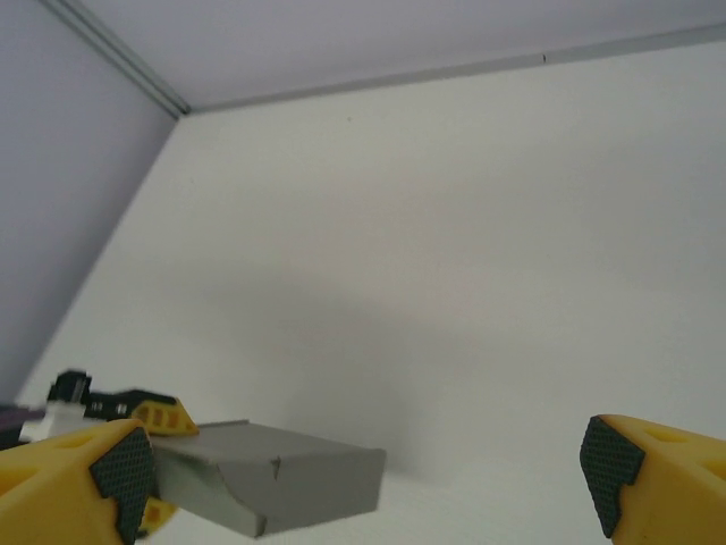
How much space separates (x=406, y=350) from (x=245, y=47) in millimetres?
520

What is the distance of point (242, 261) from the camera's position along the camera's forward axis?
0.567 m

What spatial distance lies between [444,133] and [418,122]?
0.045 m

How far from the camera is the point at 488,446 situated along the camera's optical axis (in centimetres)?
33.1

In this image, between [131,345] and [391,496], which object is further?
[131,345]

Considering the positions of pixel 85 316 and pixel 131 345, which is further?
pixel 85 316

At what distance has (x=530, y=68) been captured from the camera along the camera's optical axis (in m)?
0.479

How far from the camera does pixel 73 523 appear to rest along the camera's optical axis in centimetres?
7.1

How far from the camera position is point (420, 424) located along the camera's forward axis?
36.3cm

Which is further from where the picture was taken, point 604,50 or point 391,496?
point 604,50

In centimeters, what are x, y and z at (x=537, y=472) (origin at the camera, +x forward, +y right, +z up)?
(30.8, 12.0, -14.0)

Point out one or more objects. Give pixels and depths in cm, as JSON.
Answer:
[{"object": "box", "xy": [289, 484], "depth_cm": 24.0}, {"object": "table", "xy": [454, 285], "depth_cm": 40.5}]

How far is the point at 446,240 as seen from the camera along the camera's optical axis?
43.2cm

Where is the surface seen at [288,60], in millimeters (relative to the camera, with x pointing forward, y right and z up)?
(642, -112, 308)

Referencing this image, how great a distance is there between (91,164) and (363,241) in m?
0.565

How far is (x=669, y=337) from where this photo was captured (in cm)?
30.5

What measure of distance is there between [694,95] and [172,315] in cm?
61.4

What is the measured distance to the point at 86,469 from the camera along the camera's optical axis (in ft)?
0.243
